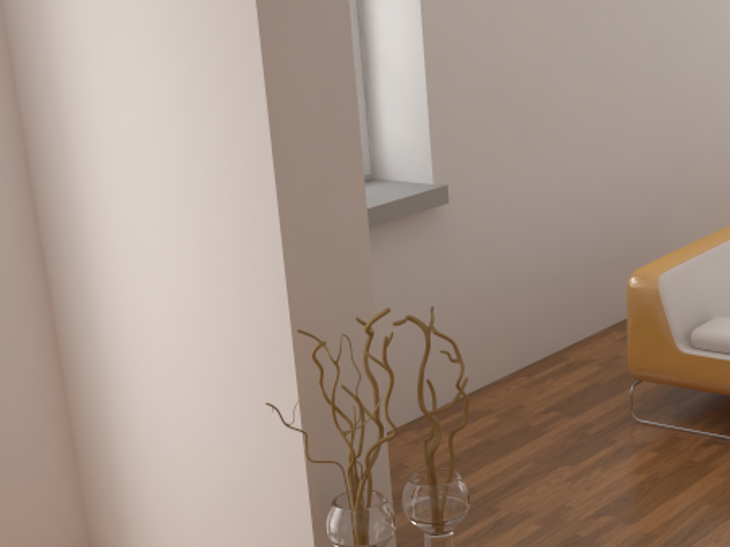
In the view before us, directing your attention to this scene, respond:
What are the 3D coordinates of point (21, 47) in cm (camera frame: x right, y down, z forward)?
(-104, -68, 458)

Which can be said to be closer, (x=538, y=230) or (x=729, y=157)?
(x=538, y=230)

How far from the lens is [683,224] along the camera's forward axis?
7794mm

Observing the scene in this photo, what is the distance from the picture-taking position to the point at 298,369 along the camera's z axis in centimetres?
409

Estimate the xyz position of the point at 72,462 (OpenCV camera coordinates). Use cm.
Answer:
(-99, 64, 494)

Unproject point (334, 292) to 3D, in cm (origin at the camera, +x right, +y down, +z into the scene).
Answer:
(-9, 6, 417)

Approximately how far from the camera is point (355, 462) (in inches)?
161

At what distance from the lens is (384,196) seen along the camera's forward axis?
19.7 ft

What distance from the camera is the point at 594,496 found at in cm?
529

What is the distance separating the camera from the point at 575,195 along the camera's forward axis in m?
6.99

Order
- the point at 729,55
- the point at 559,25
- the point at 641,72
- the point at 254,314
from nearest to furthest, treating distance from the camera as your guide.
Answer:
1. the point at 254,314
2. the point at 559,25
3. the point at 641,72
4. the point at 729,55

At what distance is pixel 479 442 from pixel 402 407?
1.42 feet

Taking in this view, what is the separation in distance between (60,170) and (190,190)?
0.60 m

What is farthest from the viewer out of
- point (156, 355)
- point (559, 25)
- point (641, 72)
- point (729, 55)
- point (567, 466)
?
point (729, 55)

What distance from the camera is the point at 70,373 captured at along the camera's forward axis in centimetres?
485

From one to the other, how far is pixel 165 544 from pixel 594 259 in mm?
3194

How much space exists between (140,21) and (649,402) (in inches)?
120

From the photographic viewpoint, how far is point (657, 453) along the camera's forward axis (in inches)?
222

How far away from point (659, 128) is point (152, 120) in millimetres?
3913

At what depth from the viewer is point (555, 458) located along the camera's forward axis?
18.6ft

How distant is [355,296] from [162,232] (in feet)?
1.98

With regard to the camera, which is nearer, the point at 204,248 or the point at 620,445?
the point at 204,248

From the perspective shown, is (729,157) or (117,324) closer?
(117,324)
